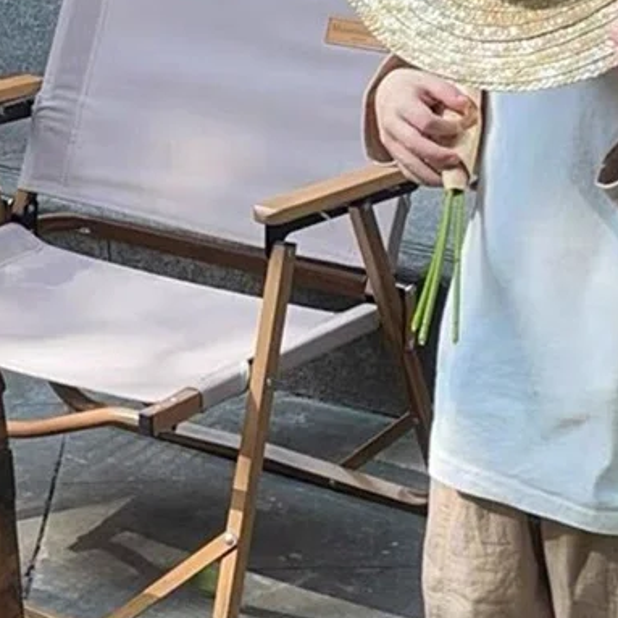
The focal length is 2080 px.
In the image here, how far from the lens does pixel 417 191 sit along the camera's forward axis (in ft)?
11.0

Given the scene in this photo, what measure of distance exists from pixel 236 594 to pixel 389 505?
49cm

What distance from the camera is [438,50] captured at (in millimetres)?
1675

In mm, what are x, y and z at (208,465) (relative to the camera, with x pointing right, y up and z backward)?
(-163, -255, -3409)

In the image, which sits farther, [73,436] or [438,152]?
[73,436]

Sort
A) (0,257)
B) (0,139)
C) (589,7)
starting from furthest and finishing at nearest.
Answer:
(0,139), (0,257), (589,7)

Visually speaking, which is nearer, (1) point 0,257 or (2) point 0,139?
(1) point 0,257

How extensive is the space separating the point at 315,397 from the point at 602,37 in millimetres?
2095

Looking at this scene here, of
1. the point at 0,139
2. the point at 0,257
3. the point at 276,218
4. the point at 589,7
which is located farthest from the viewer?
the point at 0,139

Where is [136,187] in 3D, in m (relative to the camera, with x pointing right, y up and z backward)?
(-0.28, 0.20, -3.41)

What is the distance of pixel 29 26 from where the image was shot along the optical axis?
4569 millimetres

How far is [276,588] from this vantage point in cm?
301

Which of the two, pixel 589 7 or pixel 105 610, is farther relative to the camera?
pixel 105 610

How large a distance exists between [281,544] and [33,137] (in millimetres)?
834

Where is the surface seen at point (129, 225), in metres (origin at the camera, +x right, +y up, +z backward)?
(-0.30, 0.14, -3.46)

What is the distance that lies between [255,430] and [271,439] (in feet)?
2.43

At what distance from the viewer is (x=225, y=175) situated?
3.33 m

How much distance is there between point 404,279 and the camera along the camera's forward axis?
3.37m

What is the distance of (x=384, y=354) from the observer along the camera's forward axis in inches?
138

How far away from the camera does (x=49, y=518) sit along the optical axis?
325cm

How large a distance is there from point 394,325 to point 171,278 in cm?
68

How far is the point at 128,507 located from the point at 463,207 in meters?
1.56

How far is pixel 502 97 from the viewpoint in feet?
5.88
